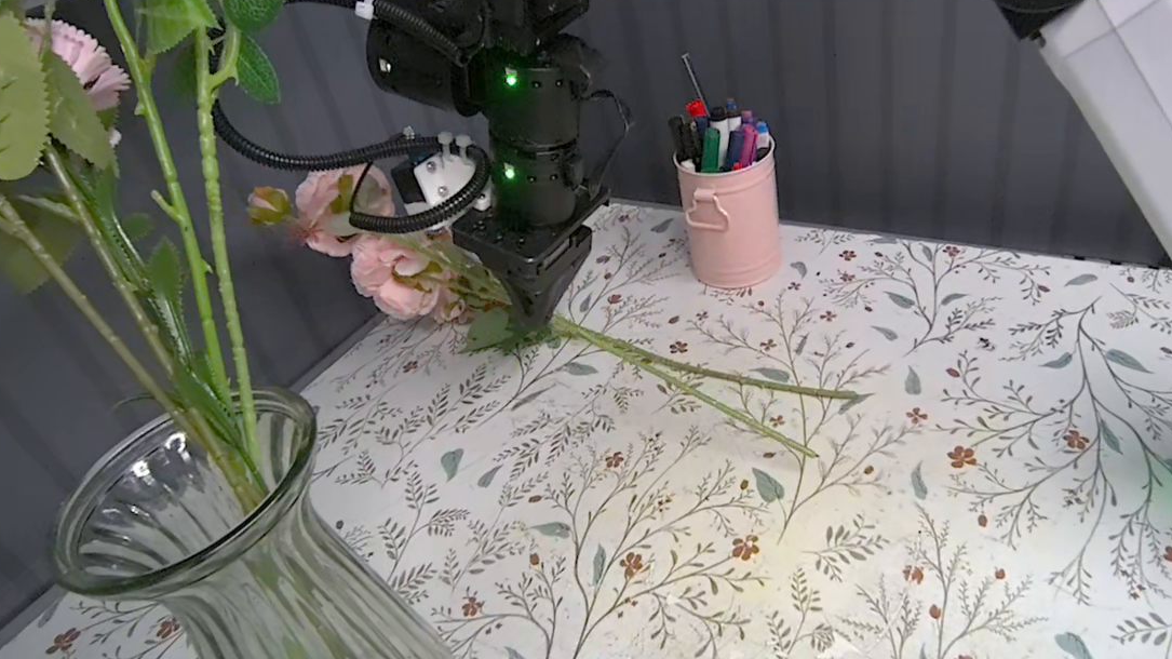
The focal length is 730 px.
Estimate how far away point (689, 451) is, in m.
0.548
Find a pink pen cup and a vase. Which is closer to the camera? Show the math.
Pink pen cup: at (728, 203), depth ≈ 64.9 cm
Vase: at (282, 604), depth ≈ 29.5 cm
Comparison: 29.5 < 64.9
Closer: vase
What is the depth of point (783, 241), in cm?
75.0
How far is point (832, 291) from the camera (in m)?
0.673
